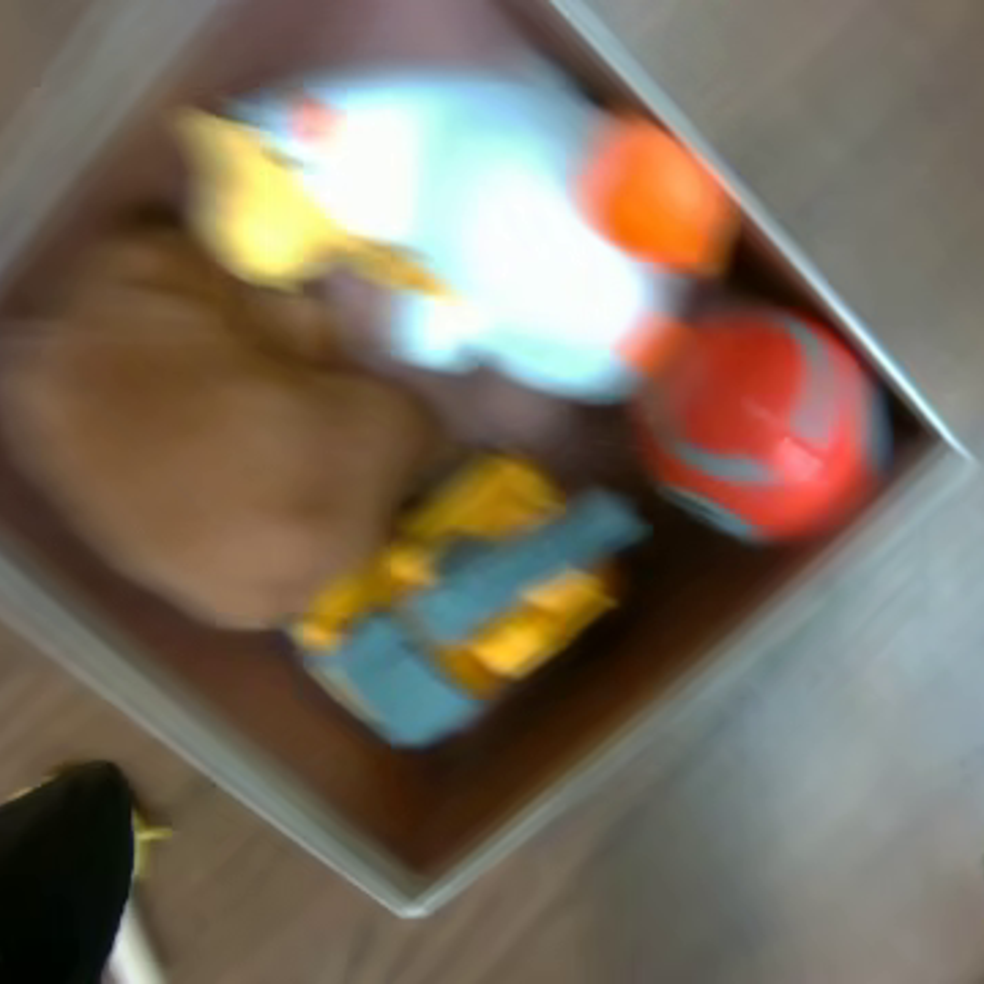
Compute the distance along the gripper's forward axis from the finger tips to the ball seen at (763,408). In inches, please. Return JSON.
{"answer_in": 5.0}
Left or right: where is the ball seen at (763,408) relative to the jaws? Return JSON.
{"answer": "right"}
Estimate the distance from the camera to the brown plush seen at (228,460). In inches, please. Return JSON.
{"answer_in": 8.6}
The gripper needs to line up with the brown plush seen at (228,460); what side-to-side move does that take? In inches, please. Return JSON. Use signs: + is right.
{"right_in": -3.3}
